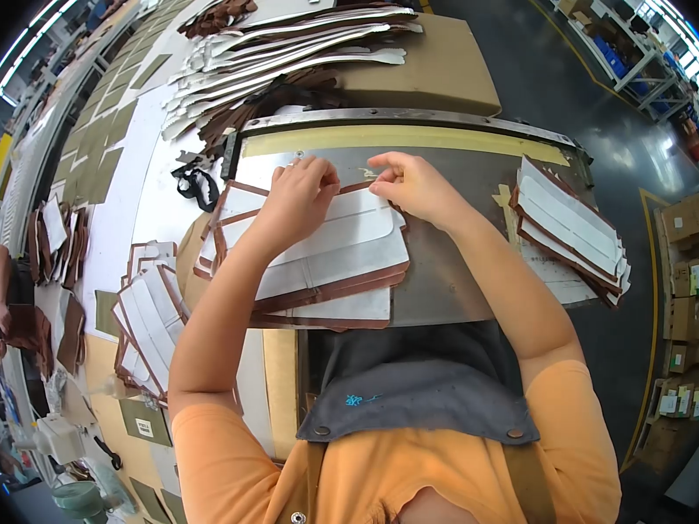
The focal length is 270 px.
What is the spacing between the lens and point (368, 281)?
0.31 meters

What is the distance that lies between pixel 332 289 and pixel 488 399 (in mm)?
211

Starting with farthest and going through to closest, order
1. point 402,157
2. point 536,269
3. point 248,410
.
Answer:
point 248,410, point 536,269, point 402,157

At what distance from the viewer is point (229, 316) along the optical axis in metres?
0.24

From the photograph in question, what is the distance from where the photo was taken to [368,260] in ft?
1.03

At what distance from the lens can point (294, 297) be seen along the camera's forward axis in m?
0.32

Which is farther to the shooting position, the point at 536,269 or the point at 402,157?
the point at 536,269

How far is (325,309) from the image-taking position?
0.31 metres

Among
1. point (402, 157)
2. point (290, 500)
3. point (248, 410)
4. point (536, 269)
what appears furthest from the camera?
point (248, 410)

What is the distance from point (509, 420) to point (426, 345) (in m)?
0.32

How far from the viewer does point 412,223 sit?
33.1 cm

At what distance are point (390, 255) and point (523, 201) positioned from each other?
0.635ft

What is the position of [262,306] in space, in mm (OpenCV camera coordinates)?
(-109, 54, 320)

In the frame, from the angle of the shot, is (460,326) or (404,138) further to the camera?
(460,326)

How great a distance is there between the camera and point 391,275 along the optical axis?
308 mm

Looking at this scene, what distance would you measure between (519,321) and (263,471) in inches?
11.48

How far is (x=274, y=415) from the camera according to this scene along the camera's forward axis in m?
0.41

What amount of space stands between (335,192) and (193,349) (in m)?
0.23

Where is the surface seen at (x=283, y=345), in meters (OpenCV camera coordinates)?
(-0.112, 0.140, 0.428)

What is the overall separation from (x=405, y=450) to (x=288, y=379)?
28.6cm

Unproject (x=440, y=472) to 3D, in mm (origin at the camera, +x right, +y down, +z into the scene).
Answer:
(72, 166, 156)

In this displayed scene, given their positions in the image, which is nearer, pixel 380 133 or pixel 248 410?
pixel 380 133

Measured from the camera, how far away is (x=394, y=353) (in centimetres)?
47.2
